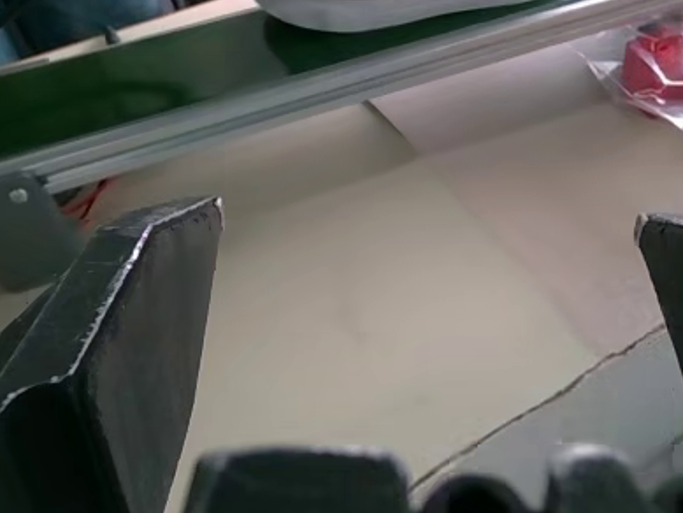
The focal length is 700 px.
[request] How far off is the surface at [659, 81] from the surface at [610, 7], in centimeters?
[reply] Approx. 4.8 cm
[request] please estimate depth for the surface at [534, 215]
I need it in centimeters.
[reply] Approx. 33.6 cm
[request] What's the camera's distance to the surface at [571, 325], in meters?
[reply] Approx. 0.288 m
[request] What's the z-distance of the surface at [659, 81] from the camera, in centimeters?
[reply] Approx. 34.9 cm
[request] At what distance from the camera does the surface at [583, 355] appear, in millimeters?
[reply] Approx. 278 mm
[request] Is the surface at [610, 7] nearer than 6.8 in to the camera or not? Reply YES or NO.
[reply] NO
